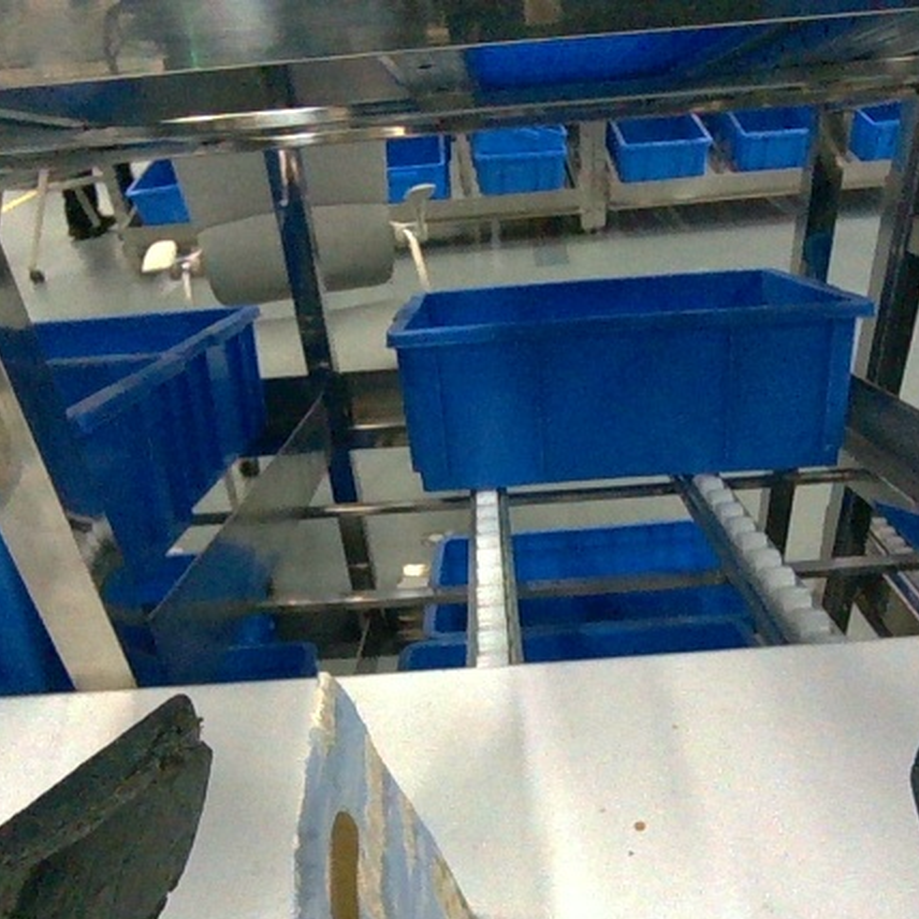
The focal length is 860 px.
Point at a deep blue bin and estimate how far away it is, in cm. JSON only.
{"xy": [703, 370], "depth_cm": 83.9}
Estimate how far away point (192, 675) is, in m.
0.60
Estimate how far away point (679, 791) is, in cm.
40.7
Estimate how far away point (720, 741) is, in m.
0.43
